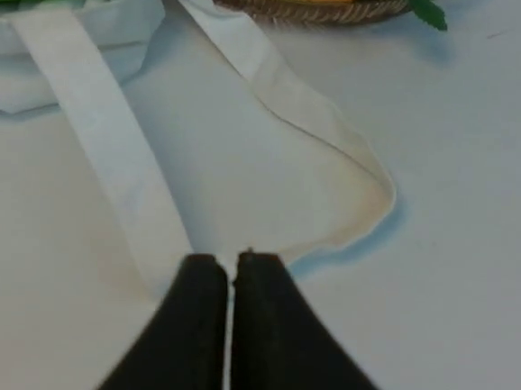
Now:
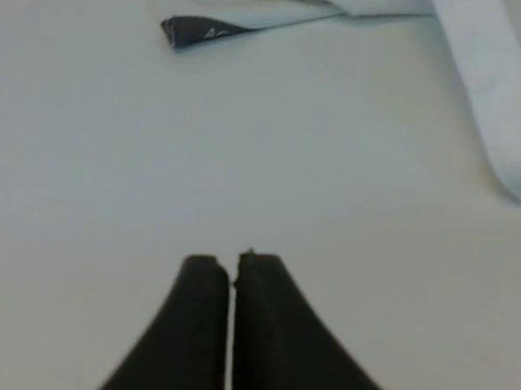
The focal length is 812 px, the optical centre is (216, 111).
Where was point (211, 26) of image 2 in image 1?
out of view
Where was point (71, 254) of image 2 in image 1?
out of view
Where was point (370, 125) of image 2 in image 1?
[33, 236]
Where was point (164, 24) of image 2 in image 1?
out of view
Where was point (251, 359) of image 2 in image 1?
on the gripper
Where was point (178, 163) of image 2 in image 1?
out of view
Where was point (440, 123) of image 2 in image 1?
[103, 219]
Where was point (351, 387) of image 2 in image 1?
on the gripper
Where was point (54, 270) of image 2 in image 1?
out of view
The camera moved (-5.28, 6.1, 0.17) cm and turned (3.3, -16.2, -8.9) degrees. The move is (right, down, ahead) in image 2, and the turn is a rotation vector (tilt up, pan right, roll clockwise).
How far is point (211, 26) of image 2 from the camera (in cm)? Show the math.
Match in image 1: out of view, so can't triangulate
Depth by eye: about 37.9 cm
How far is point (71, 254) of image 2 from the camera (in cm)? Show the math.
Match in image 1: out of view, so can't triangulate
Depth by eye: about 28.9 cm
